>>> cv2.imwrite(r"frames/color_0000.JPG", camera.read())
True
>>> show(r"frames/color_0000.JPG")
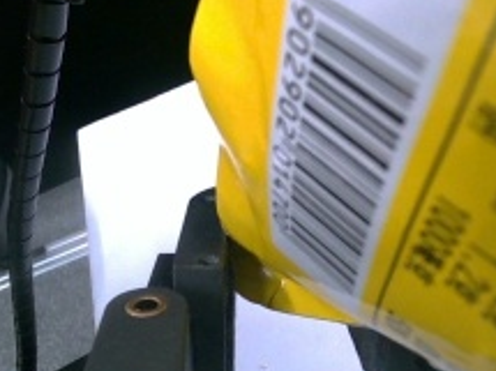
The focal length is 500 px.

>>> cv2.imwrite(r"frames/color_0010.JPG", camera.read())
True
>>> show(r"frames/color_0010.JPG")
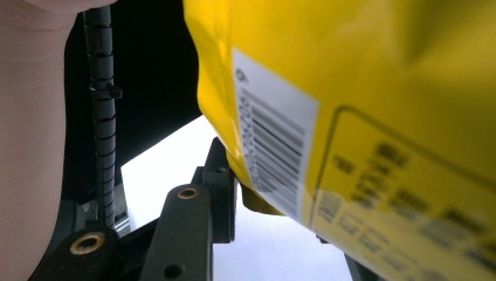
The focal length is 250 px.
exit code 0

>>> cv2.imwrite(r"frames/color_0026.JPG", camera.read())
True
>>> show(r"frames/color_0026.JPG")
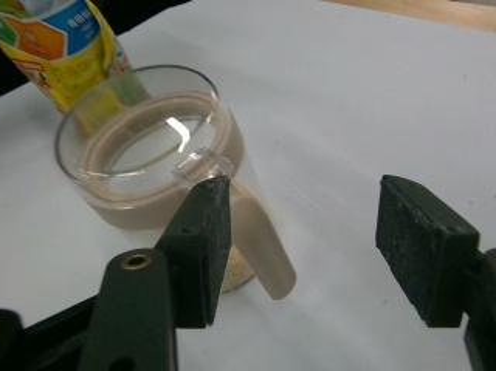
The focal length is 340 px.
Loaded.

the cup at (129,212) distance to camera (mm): 142
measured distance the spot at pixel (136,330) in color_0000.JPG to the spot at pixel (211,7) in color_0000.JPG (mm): 53
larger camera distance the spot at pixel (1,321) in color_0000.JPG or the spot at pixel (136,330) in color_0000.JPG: spot at pixel (1,321) in color_0000.JPG
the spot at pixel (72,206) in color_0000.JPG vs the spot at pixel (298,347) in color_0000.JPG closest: spot at pixel (298,347) in color_0000.JPG
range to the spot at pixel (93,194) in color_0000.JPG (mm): 331
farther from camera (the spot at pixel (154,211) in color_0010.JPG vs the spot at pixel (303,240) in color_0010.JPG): spot at pixel (154,211) in color_0010.JPG
